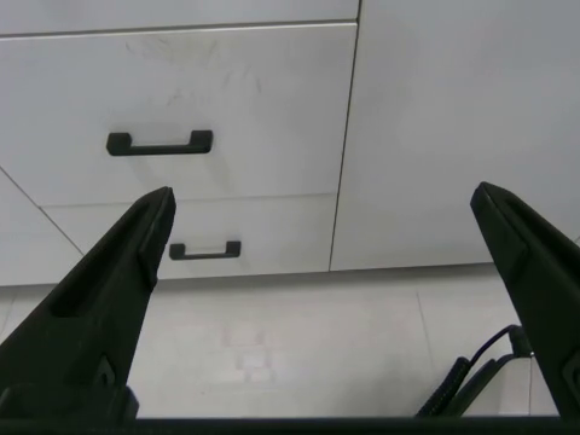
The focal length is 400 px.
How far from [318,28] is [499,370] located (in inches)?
24.66

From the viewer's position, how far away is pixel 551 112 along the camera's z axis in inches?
15.48

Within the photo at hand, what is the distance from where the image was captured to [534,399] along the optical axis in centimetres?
62.3

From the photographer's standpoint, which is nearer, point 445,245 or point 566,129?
point 566,129

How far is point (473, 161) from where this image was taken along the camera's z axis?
0.447 meters

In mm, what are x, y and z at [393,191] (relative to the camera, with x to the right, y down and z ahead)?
(126, -32, 482)

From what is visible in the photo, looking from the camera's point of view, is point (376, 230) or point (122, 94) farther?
point (376, 230)

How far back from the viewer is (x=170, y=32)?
1.028ft

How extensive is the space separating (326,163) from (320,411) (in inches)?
17.32

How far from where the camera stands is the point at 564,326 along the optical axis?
0.086 m

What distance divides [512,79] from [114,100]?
0.368 m

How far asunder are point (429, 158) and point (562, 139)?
0.478 ft

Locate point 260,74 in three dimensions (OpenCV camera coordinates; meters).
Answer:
(-0.026, -0.125, 0.345)

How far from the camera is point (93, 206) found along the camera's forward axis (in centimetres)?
49.2

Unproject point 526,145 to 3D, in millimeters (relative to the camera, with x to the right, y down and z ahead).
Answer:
(261, -80, 430)

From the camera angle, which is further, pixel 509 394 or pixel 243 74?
pixel 509 394

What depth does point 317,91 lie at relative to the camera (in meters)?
0.360

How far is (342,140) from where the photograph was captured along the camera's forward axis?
0.411 m

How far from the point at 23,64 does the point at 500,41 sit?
0.402m

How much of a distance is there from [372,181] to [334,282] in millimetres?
335

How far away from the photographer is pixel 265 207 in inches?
19.66

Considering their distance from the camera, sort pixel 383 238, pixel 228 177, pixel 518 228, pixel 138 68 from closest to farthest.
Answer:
pixel 518 228, pixel 138 68, pixel 228 177, pixel 383 238

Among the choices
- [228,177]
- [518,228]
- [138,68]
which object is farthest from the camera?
[228,177]
